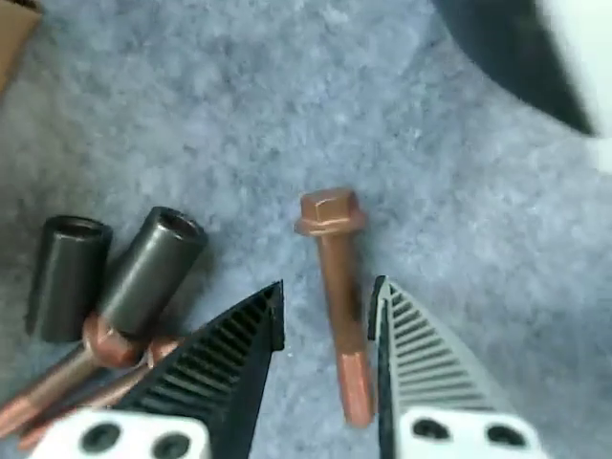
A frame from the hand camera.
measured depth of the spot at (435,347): 3.8 inches
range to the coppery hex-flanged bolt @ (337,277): 4.8 inches
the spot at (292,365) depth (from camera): 5.3 inches
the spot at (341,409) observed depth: 5.4 inches
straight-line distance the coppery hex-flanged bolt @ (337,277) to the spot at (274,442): 2.4 inches
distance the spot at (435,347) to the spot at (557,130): 2.7 inches
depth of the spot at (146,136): 4.9 inches
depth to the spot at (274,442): 5.5 inches
